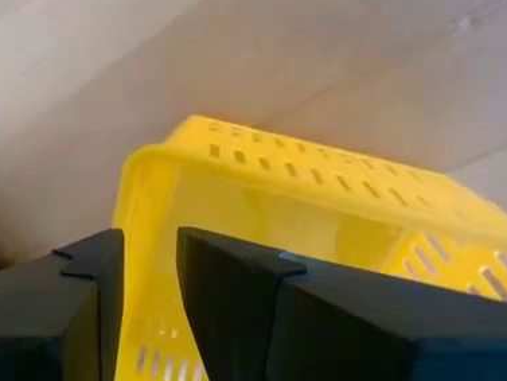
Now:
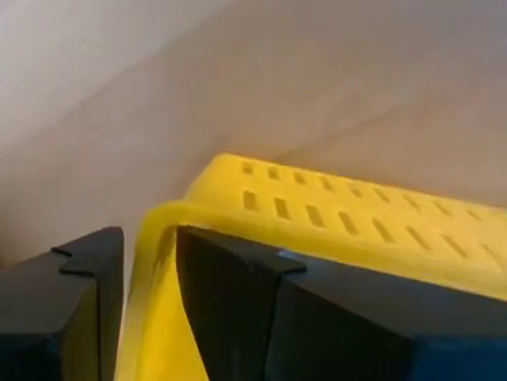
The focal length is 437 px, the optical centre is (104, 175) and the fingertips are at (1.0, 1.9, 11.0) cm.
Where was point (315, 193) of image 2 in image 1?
[269, 145]
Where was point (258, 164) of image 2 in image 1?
[222, 124]
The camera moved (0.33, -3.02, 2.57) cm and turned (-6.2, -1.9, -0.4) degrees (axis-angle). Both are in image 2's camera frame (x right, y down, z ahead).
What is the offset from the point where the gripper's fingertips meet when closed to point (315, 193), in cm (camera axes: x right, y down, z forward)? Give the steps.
Match in image 1: (269, 145)
Lens distortion: small
Corrected for the turn = (269, 145) rotated by (6.2, 1.9, 0.4) degrees = (289, 97)
Shift in y = 97 - 193 = -96 px
Pixels from centre = 97 - 175 = -78 px
Depth = (focal length * move down - pixels from centre * move ahead) / shift = (437 * (-3.02) - (-78) * 2.57) / (-96) = (-1319.74 - (-200.46)) / (-96) = -1119.28 / (-96) = 11.7 cm
Right of the camera = (x - centre x) * depth / focal length = (315 - 104) * 11.7 / 437 = 5.6 cm
Down from the camera = (y - centre y) * depth / focal length = (193 - 175) * 11.7 / 437 = 0.5 cm
From the fingertips = (right, down, depth) - fingertips = (5.6, 0.5, 11.7) - (1.0, 1.9, 11.0) = (4.6, -1.4, 0.7) cm
Would the fingertips close on that exact spot? maybe
